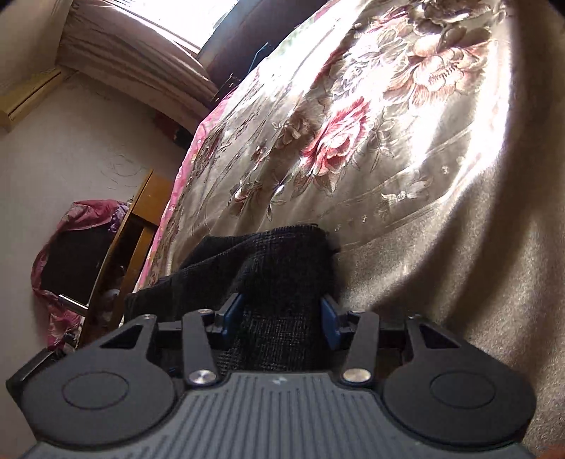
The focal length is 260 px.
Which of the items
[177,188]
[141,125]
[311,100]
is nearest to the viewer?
[311,100]

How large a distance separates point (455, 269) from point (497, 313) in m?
0.027

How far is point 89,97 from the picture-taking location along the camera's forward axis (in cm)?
177.8

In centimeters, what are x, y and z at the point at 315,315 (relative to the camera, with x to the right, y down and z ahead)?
(1.8, 3.8, 12.8)

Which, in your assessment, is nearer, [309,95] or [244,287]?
[244,287]

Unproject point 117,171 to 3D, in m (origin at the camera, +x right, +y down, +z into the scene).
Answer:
(-1.356, -0.565, 1.854)

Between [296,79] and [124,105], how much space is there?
8.283 ft

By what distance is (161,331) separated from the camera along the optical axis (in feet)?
0.267

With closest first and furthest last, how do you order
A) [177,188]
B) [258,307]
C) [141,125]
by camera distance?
[258,307] < [177,188] < [141,125]

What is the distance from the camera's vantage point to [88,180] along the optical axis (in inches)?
64.86

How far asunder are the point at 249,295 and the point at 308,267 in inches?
1.48

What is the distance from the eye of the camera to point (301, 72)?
1.274 ft

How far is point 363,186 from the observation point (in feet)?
0.524

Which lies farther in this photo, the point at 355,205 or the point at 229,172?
the point at 229,172

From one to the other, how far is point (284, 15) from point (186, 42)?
0.987 metres

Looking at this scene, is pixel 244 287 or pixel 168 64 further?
pixel 168 64

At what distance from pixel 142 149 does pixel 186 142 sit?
442mm

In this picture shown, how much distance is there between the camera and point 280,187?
0.823 feet

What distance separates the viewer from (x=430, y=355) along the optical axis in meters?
0.058

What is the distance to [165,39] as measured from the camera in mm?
1598

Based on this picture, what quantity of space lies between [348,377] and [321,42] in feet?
1.751

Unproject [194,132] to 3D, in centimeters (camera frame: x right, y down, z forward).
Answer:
(-76.8, -97.0, 217.0)

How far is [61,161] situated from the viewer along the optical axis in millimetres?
1495
